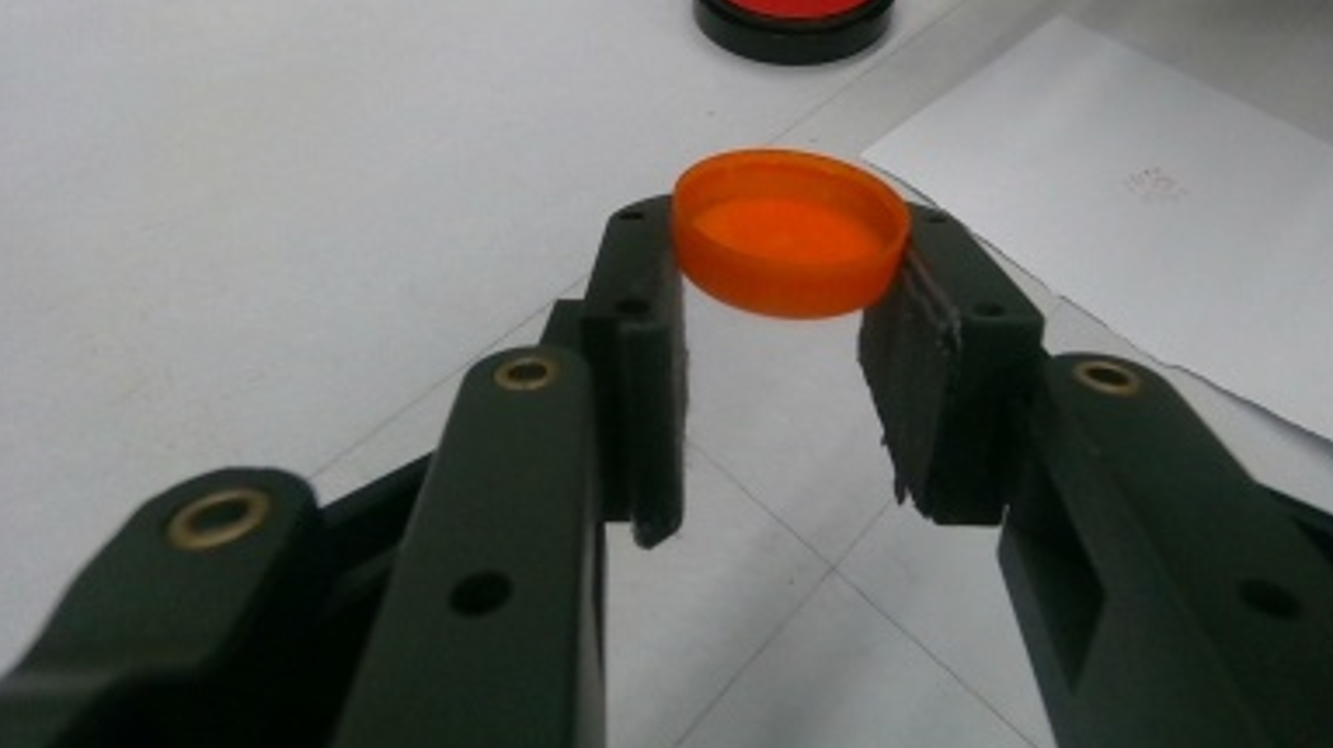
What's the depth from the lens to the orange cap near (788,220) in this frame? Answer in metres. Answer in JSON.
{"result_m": 0.109}
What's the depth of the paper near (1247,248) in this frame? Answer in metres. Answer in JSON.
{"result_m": 0.198}
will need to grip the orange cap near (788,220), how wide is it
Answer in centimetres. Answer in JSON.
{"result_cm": 3.2}
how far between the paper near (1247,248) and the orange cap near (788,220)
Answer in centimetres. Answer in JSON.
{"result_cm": 15.7}
